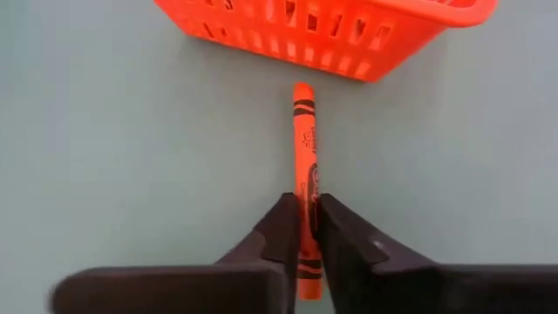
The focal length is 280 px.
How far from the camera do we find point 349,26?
92 millimetres

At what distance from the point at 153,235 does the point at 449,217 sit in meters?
0.123

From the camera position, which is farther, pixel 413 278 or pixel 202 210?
pixel 202 210

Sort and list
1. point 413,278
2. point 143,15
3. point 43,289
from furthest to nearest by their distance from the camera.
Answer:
point 143,15
point 43,289
point 413,278

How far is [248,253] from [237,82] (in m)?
0.085

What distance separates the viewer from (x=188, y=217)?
117 mm

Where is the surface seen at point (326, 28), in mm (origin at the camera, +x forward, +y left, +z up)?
(96, -15, 45)

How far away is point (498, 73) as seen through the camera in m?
0.130

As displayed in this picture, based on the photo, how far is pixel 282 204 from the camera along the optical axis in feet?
0.313

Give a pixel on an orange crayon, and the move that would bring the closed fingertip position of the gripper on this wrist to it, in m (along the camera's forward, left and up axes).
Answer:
[304,149], offset (-0.004, 0.001, 0.023)

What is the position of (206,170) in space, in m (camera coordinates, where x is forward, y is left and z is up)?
(0.121, 0.032, -0.005)

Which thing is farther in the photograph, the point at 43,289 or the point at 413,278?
the point at 43,289

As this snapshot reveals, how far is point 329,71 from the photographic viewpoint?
128 mm

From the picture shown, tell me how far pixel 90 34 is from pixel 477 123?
185mm

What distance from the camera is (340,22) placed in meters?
0.091

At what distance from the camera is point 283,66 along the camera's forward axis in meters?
0.130

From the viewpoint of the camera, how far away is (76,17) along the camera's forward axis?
0.136 m

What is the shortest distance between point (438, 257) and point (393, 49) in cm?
8.4
